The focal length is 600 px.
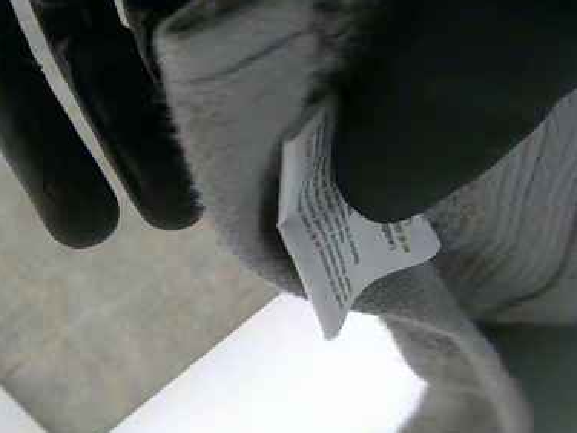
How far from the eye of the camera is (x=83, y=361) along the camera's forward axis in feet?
2.309

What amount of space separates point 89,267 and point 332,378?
0.335 meters

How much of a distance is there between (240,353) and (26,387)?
263mm

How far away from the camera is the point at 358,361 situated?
1.641ft

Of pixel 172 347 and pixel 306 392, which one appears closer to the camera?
pixel 306 392

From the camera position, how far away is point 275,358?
0.602 m

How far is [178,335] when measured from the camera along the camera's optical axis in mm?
729

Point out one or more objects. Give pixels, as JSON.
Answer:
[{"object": "white care label", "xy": [341, 240]}]

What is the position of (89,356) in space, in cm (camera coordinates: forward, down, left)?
(70.5, 16.9, 24.0)

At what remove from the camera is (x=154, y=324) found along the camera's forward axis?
719mm

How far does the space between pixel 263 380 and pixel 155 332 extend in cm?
19.7

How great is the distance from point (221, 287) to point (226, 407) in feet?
0.603

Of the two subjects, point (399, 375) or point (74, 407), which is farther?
point (74, 407)

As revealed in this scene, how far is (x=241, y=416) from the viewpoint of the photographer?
545mm

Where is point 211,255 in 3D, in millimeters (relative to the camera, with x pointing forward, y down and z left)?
(724, 48, 94)

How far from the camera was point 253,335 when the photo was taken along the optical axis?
68.7 centimetres

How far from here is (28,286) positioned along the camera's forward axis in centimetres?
67.5
